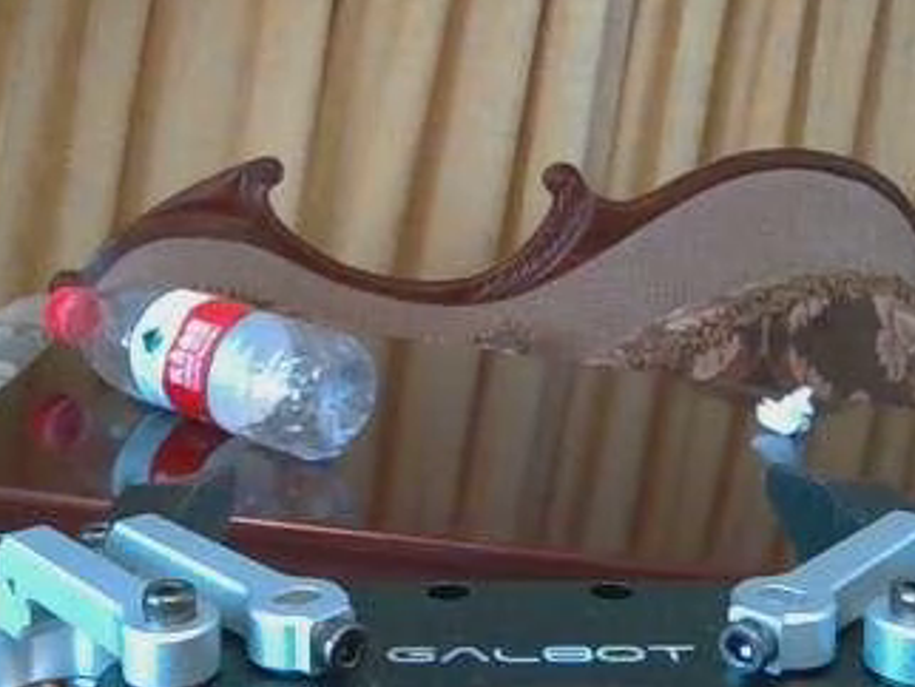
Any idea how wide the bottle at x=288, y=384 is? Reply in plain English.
The breadth of the bottle at x=288, y=384 is about 0.061 m.
